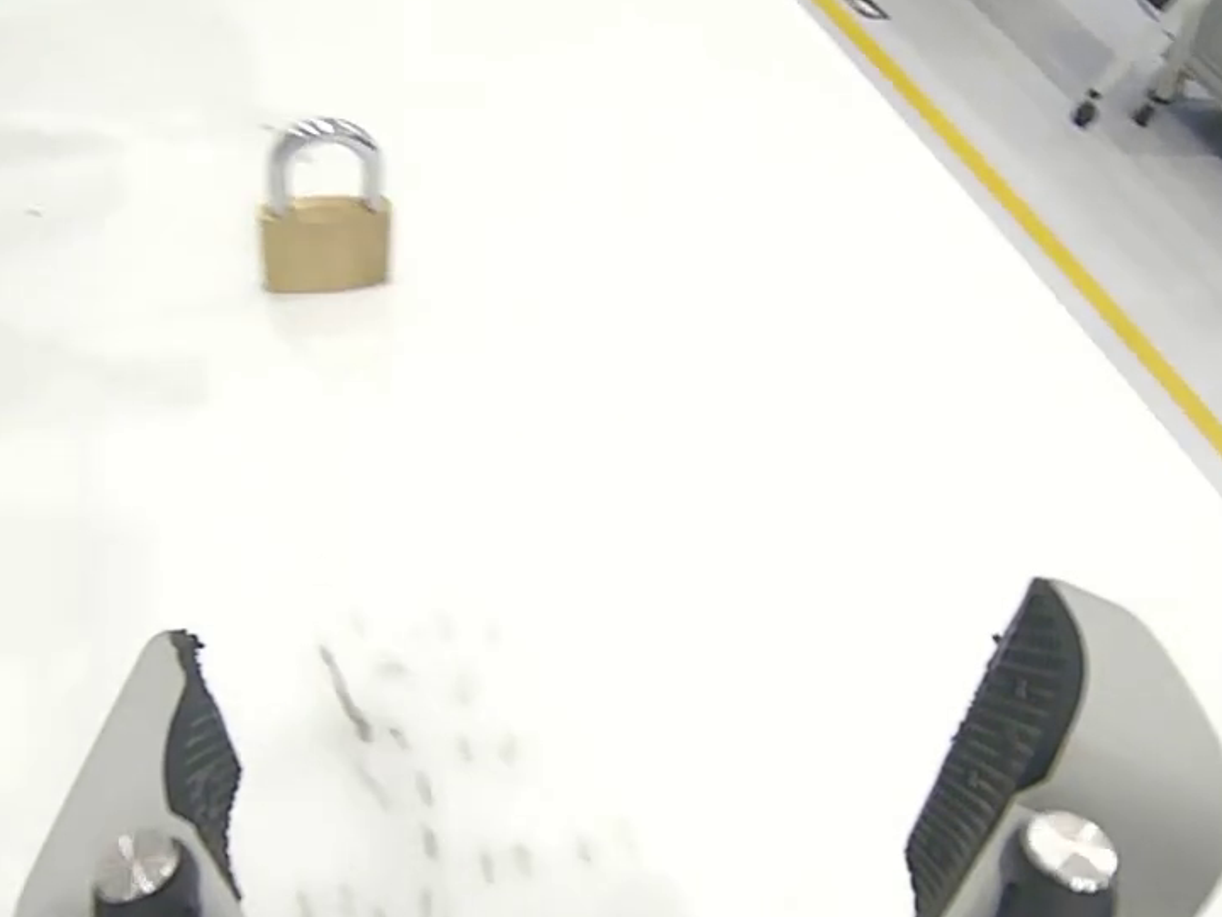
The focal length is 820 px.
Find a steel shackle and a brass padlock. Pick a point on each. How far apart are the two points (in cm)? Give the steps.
Steel shackle: at (294, 141), depth: about 25.3 cm
Brass padlock: at (316, 241), depth: about 27.2 cm
Gap in the image plane: about 2.4 cm
Depth gap = 27.2 - 25.3 = 1.9 cm
Distance = sqrt(gap in the image plane^2 + depth gap^2) = sqrt(2.4^2 + 1.9^2) = 3.1 cm
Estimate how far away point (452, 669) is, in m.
0.23
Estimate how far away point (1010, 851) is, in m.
0.07
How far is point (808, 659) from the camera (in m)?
0.26
